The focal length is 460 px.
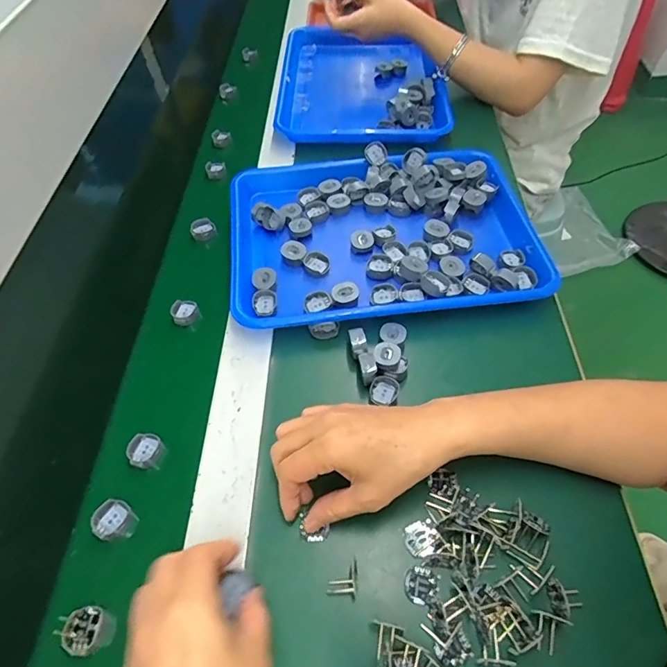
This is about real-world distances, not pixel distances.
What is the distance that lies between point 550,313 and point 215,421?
0.34 m

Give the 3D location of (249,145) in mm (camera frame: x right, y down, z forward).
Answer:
(-121, -270, 663)

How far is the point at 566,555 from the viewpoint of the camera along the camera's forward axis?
0.35 metres

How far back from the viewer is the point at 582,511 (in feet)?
1.18

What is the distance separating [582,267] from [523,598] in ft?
4.44

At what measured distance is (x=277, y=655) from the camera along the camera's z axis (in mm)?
308

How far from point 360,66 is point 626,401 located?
0.65m

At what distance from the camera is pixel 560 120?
778 mm

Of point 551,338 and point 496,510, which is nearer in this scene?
point 496,510

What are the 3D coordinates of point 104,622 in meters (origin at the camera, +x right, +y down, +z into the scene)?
(-0.163, 0.206, 0.328)

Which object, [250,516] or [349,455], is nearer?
[349,455]

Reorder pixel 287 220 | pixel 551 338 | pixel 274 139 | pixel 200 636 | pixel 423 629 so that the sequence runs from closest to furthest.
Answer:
pixel 200 636, pixel 423 629, pixel 551 338, pixel 287 220, pixel 274 139

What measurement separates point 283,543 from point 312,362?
16.7 centimetres

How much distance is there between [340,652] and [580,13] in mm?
750

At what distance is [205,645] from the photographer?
0.770 feet

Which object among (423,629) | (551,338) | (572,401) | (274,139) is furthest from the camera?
(274,139)

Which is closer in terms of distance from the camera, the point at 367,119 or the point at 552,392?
the point at 552,392

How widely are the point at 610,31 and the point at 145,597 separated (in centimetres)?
80.0

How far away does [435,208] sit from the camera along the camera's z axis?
53.9cm

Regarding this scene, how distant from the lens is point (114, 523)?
366mm

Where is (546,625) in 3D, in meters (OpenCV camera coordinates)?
(0.142, 0.195, 0.307)

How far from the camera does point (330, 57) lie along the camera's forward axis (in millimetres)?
774

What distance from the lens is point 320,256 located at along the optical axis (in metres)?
0.50
